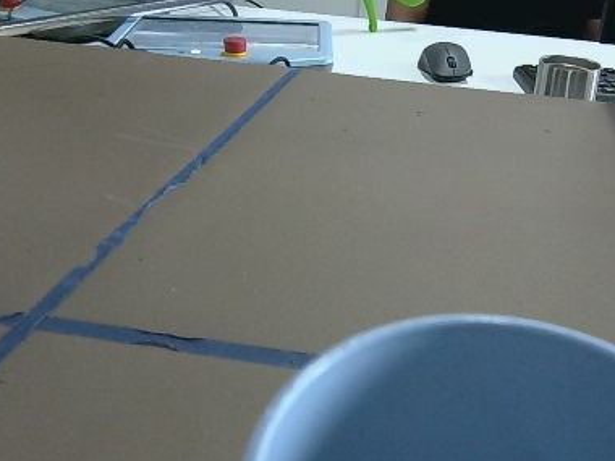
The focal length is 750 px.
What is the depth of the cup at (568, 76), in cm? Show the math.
Real size: about 5.7 cm
Opposite edges: (536, 73), (597, 79)
Apparent size = sqrt((597 - 536)^2 + (79 - 73)^2) = 61 px
Distance = focal length * real size / apparent size = 750 * 5.7 / 61 = 70.1 cm
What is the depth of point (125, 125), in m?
0.525
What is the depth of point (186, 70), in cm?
65.6
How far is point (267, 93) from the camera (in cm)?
61.6
